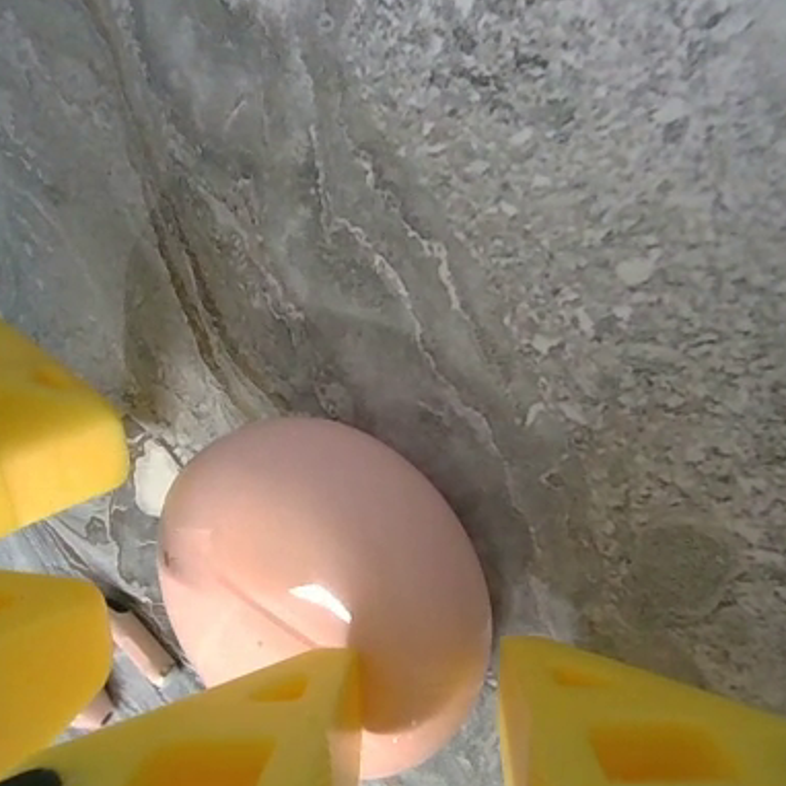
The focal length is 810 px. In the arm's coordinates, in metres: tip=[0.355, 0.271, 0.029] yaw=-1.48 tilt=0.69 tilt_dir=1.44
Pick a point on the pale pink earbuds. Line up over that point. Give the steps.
Pale pink earbuds: at (140, 647)
Spot straight below the gripper: (429, 677)
Offset right in the picture ~ -0.085 m
Offset up in the picture ~ -0.039 m, ignoring height (the point only appears above the landing spot because of the viewpoint)
Picture right, in the arm's axes = (cos(yaw), sin(yaw)) = (cos(-1.48), sin(-1.48)) = (0.091, -0.996)
Picture up, in the arm's axes = (-sin(yaw), cos(yaw)) = (0.996, 0.091)
Move = offset right * picture right + offset up * picture up = -0.085 * (0.091, -0.996) + (-0.039) * (0.996, 0.091) = (-0.047, 0.081) m
Target = tip + move = (0.355, 0.271) + (-0.047, 0.081) = (0.308, 0.352) m
Distance to move = sqrt((-0.047)**2 + 0.081**2) = 0.094 m
Lined up to begin with (within 0.02 m)? 0.094 >= 0.02, so no
